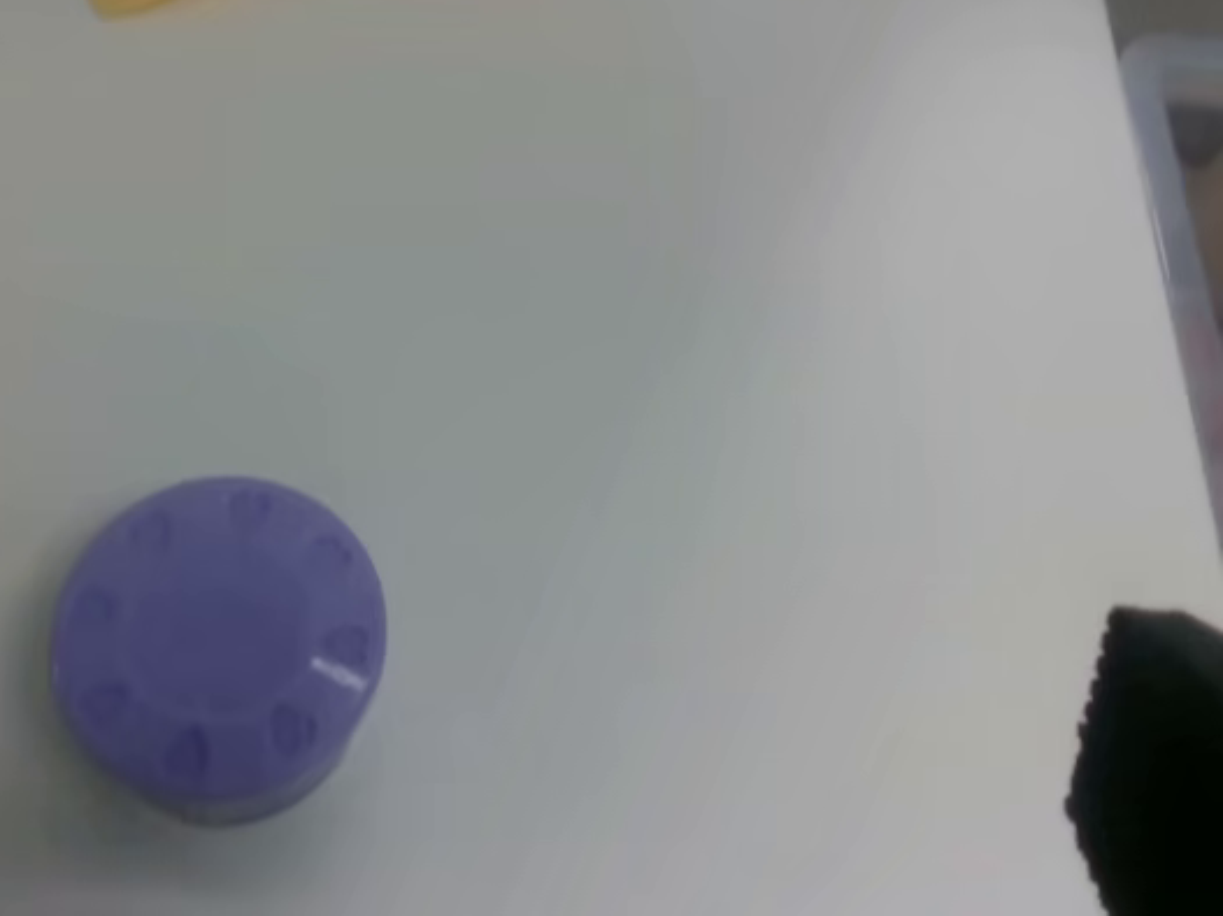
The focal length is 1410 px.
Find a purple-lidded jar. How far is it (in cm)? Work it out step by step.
Position in the image: (219, 649)
Endpoints: (139, 791), (295, 490)
Apparent size = √((295 - 139)² + (791 - 490)²) = 339 px
True size ≈ 7.7 cm
Depth = focal length × true size / apparent size = 1410 × 7.7 / 339 = 32.0 cm
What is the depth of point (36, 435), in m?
0.403
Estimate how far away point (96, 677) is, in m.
0.318
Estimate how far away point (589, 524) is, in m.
0.409
